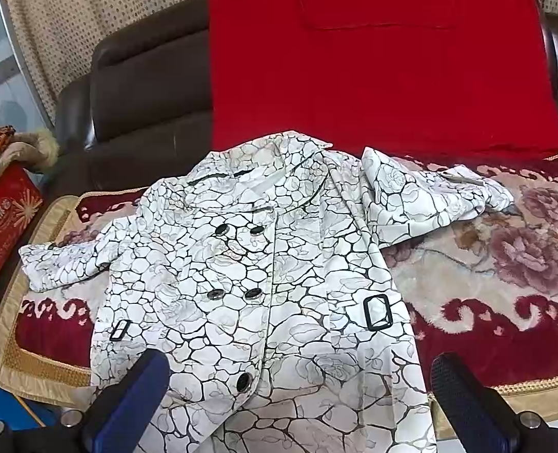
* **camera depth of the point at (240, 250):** 48.0 centimetres
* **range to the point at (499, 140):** 58.2 centimetres
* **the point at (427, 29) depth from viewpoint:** 57.5 centimetres
